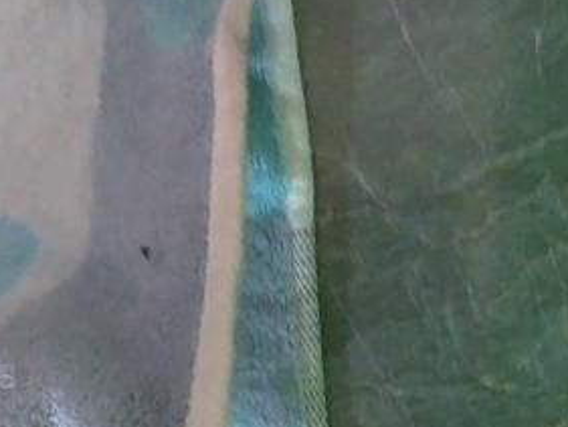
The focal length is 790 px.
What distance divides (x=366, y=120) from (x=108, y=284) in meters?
0.065

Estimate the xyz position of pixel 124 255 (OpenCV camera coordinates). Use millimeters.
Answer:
(-33, 9, 160)

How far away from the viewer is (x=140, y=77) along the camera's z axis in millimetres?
169

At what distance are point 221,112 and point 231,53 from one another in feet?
0.039

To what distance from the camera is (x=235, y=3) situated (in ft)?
0.542

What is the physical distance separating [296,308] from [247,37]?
57mm

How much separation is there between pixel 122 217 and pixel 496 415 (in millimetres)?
89

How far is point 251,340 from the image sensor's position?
16.8 centimetres

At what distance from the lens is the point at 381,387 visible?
0.173 m

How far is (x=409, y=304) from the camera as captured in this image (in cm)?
17.3

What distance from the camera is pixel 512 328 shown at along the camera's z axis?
6.70 inches

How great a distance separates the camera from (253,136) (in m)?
0.168

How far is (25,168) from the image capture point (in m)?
0.170

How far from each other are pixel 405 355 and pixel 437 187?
3.6 centimetres

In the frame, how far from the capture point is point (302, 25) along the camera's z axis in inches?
6.96

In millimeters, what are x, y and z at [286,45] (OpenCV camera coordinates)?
(0, -35, 175)

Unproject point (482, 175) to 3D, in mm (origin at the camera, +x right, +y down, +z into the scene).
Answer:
(40, -7, 172)
